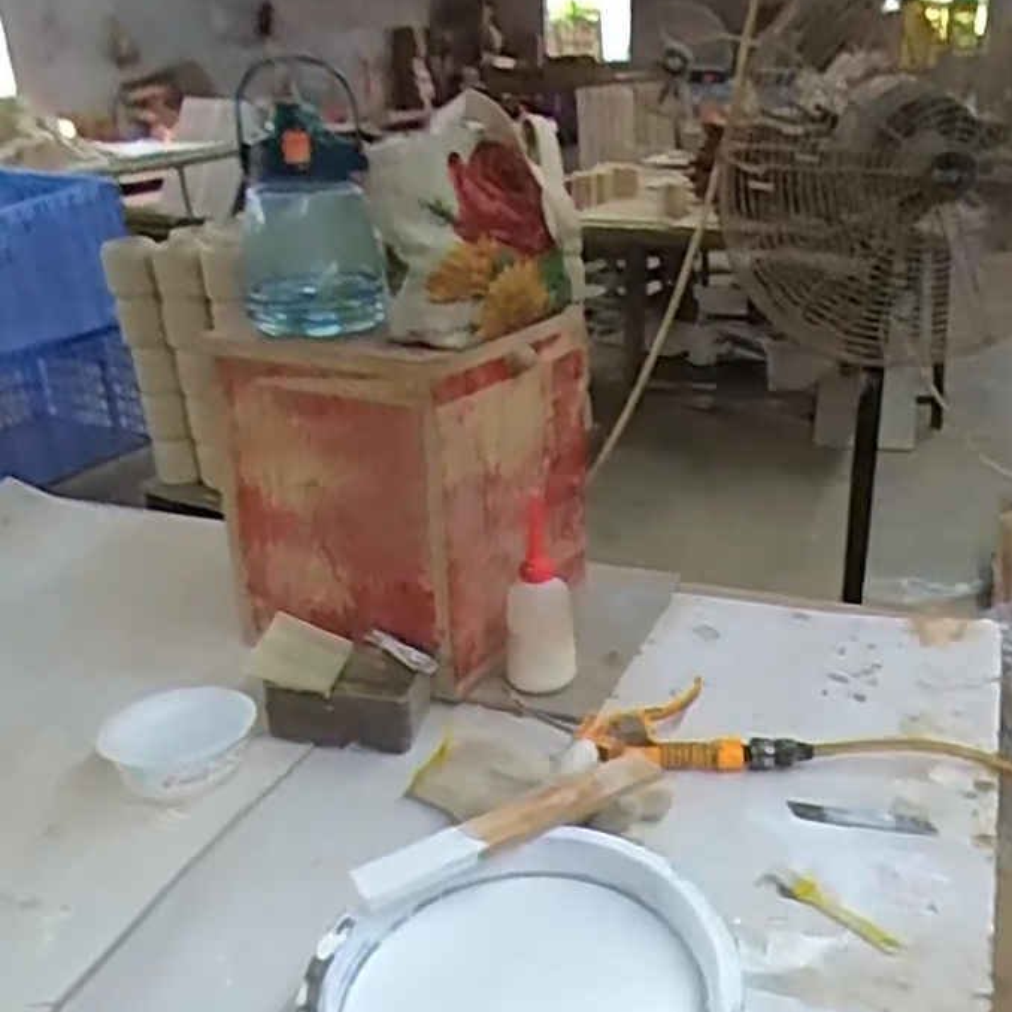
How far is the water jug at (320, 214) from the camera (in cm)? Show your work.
Edge pixels: (291, 53), (320, 338)
Actual size: about 25.2 cm
Size in pixels = sqrt((320 - 291)^2 + (338 - 53)^2) = 286 px
Focal length: about 1050 px
Depth = focal length * actual size / size in pixels = 1050 * 25.2 / 286 = 92.5 cm
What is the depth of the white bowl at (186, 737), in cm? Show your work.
Edge pixels: (100, 756), (253, 699)
Actual size: about 12.8 cm
Size in pixels = sqrt((253 - 100)^2 + (756 - 699)^2) = 163 px
Depth = focal length * actual size / size in pixels = 1050 * 12.8 / 163 = 82.5 cm
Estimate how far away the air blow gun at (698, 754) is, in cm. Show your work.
Edge pixels: (574, 735), (813, 744)
Actual size: about 19.5 cm
Size in pixels = sqrt((813 - 574)^2 + (744 - 735)^2) = 239 px
Depth = focal length * actual size / size in pixels = 1050 * 19.5 / 239 = 85.7 cm
